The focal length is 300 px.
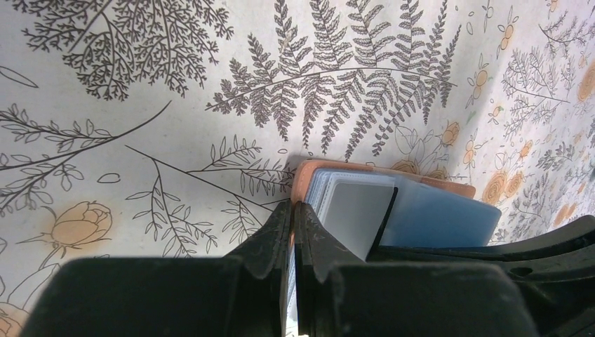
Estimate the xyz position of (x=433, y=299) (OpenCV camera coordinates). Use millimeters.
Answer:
(14, 13, 31)

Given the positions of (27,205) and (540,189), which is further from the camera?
(540,189)

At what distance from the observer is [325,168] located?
0.154m

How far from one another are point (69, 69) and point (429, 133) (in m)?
0.191

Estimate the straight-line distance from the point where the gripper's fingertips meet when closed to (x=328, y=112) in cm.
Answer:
5.1

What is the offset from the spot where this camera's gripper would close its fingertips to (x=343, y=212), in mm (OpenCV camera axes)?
(27, 4, 16)

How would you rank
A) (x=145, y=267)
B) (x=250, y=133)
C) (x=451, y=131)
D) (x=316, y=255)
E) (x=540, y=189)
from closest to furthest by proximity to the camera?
(x=145, y=267), (x=316, y=255), (x=250, y=133), (x=451, y=131), (x=540, y=189)

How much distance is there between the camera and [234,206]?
139 millimetres

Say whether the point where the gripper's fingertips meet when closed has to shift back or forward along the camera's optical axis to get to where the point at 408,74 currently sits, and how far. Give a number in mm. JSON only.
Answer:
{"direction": "forward", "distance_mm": 21}

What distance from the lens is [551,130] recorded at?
310 millimetres

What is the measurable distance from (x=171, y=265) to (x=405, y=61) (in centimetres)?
16.7

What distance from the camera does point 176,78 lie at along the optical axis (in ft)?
0.355

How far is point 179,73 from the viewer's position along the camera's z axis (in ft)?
0.356

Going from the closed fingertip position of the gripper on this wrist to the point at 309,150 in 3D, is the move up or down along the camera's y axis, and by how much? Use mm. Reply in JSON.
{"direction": "up", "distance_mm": 29}

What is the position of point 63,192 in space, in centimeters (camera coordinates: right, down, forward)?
(-8.1, 0.7, 10.2)

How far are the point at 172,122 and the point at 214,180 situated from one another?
30 mm

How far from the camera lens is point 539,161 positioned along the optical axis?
0.325 metres

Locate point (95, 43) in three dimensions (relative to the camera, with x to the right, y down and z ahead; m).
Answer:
(-0.063, -0.040, 0.093)

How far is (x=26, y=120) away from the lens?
9.0 cm

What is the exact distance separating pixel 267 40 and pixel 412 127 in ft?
0.362

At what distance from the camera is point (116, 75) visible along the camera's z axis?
3.88 inches

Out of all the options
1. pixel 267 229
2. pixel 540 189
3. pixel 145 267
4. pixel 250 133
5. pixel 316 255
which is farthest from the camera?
pixel 540 189

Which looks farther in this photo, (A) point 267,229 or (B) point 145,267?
(A) point 267,229

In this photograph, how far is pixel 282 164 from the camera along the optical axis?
146 millimetres

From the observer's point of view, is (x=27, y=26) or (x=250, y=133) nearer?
(x=27, y=26)

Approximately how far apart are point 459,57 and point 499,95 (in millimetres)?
70

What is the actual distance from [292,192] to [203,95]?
0.060m
